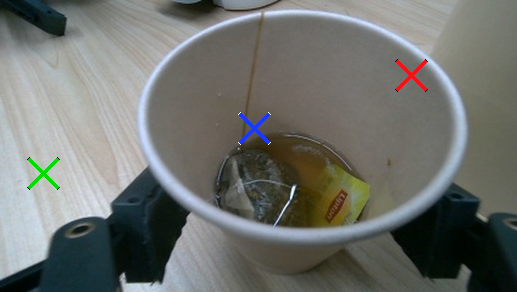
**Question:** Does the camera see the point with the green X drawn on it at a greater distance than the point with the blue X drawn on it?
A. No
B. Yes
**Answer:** B. Yes

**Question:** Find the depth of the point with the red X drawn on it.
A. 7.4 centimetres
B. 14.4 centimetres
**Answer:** A. 7.4 centimetres

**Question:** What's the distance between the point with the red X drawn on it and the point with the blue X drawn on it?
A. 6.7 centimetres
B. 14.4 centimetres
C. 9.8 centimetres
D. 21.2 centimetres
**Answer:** A. 6.7 centimetres

